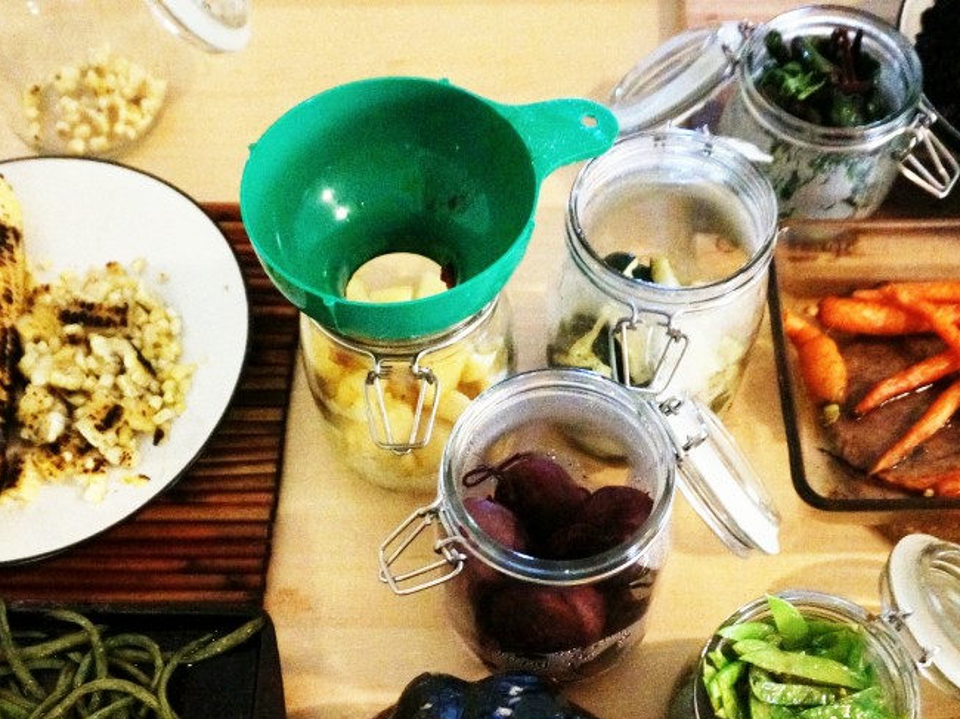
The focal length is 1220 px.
check: width of the green plastic funnel < 79 millimetres? Answer in JSON.
=> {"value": false}
What does the green plastic funnel measure lengthwise? Use mm. Roughly is fine. Answer in JSON.
=> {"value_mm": 179}
